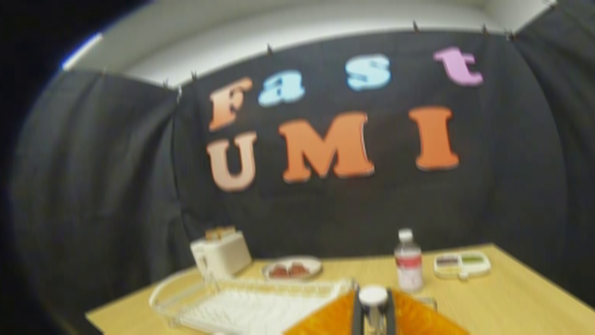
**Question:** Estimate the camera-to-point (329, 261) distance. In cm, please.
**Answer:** About 80.0 centimeters.

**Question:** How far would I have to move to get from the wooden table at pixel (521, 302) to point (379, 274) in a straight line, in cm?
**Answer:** 40.9 centimeters or so.

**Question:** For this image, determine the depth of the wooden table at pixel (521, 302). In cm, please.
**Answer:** It's about 28.0 centimeters away.

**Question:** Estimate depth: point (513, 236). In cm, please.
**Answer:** About 60.3 centimeters from the camera.

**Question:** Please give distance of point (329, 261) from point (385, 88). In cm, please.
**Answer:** About 72.6 centimeters, straight-line.

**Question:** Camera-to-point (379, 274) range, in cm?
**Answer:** It's about 62.8 centimeters away.

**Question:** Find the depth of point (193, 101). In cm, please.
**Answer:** Around 118.7 centimeters.

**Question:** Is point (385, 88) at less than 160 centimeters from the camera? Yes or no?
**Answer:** Yes.

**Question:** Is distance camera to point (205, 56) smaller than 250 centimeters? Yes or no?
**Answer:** Yes.

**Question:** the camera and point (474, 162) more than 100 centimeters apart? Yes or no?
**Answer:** No.

